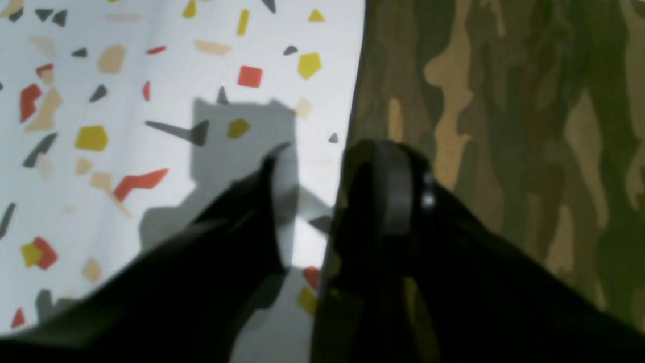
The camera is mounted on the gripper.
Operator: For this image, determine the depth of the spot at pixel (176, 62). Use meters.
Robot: Roughly 0.123 m.
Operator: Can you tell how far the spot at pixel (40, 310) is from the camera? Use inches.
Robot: Depth: 4.2 in.
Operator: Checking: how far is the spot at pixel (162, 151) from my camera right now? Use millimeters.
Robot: I'd say 115 mm.
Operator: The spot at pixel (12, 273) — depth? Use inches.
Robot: Roughly 4.3 in.
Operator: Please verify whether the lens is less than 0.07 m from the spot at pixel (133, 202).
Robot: No
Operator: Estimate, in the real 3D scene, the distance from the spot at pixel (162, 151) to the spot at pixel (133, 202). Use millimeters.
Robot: I'd say 20 mm.
